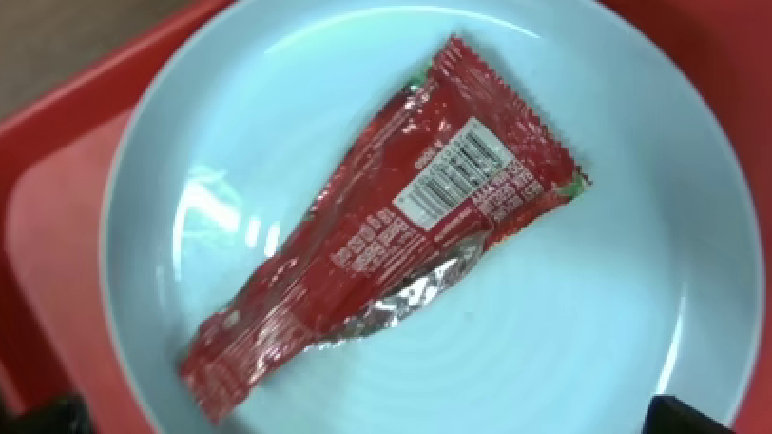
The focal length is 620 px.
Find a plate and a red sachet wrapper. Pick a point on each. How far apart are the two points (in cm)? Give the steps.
Plate: pixel (449, 429), depth ≈ 19.6 cm
Red sachet wrapper: pixel (457, 168), depth ≈ 17.2 cm
Offset across the image ≈ 8.2 cm
Depth offset = 19.6 - 17.2 = 2.4 cm
Straight-line distance = √(offset across the image² + depth offset²) = √(8.2² + 2.4²) = 8.5 cm
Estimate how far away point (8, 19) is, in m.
0.210
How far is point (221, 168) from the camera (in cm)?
19.0
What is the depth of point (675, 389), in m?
0.173
